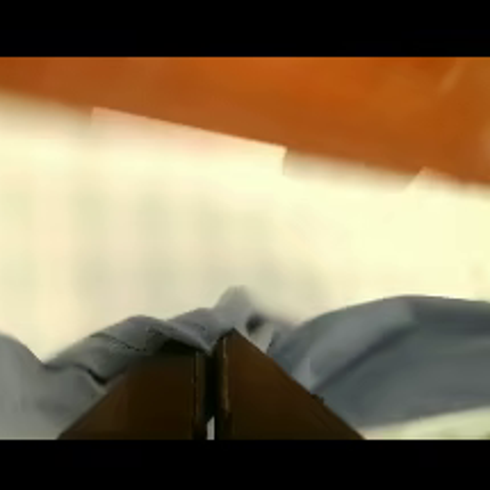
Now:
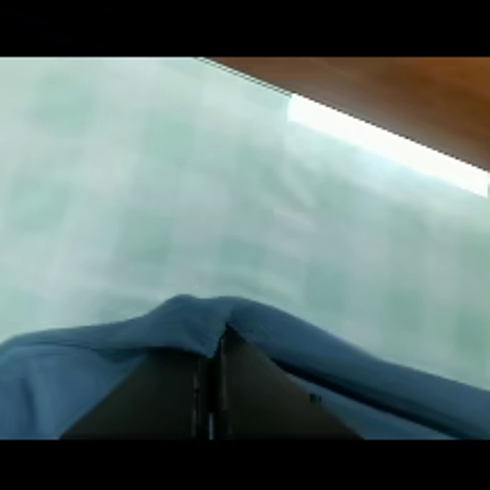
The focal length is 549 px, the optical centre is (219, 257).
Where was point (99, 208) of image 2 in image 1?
out of view
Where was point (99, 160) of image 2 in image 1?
out of view
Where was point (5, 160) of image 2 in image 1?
out of view
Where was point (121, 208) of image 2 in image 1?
out of view
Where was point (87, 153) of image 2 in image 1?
out of view
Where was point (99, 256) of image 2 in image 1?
out of view
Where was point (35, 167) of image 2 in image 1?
out of view
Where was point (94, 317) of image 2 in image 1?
out of view
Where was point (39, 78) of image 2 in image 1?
out of view
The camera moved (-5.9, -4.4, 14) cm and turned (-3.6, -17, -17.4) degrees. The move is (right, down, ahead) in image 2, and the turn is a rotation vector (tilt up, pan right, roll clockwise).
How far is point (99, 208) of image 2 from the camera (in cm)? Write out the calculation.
Match in image 1: out of view, so can't triangulate
Depth by eye ≈ 39.5 cm
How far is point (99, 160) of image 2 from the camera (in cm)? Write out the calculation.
Match in image 1: out of view, so can't triangulate
Depth by eye ≈ 40.1 cm
